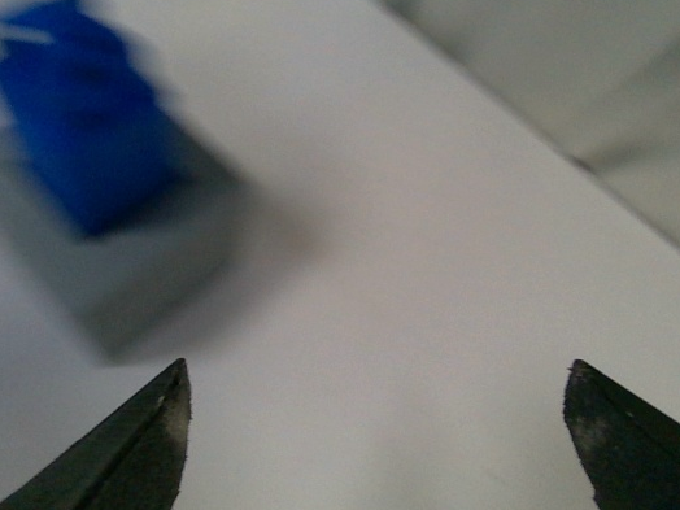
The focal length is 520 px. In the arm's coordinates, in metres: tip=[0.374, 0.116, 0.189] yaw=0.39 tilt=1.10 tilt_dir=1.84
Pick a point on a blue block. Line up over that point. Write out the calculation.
Blue block: at (78, 122)
Where the gripper would land: (256, 494)
Error right in the image ≈ -0.080 m
Error up in the image ≈ 0.087 m
Image right, in the arm's axes = (cos(yaw), sin(yaw)) = (cos(0.39), sin(0.39)) = (0.925, 0.380)
Image up, in the arm's axes = (-sin(yaw), cos(yaw)) = (-0.380, 0.925)
Move = error right × image right + error up × image up = -0.080 × (0.925, 0.380) + 0.087 × (-0.380, 0.925) = (-0.107, 0.050) m
Goal = tip + move = (0.374, 0.116) + (-0.107, 0.050) = (0.267, 0.166) m
Length of the move = √((-0.107)² + 0.050²) = 0.118 m
Lined up already (within 0.02 m)? 0.118 ≥ 0.02, so no
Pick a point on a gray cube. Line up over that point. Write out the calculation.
Gray cube: at (130, 283)
Where the gripper would land: (256, 494)
Error right in the image ≈ -0.064 m
Error up in the image ≈ 0.064 m
Image right, in the arm's axes = (cos(yaw), sin(yaw)) = (cos(0.39), sin(0.39)) = (0.925, 0.380)
Image up, in the arm's axes = (-sin(yaw), cos(yaw)) = (-0.380, 0.925)
Move = error right × image right + error up × image up = -0.064 × (0.925, 0.380) + 0.064 × (-0.380, 0.925) = (-0.084, 0.035) m
Goal = tip + move = (0.374, 0.116) + (-0.084, 0.035) = (0.290, 0.151) m
Length of the move = √((-0.084)² + 0.035²) = 0.091 m
Lined up already (within 0.02 m)? 0.091 ≥ 0.02, so no
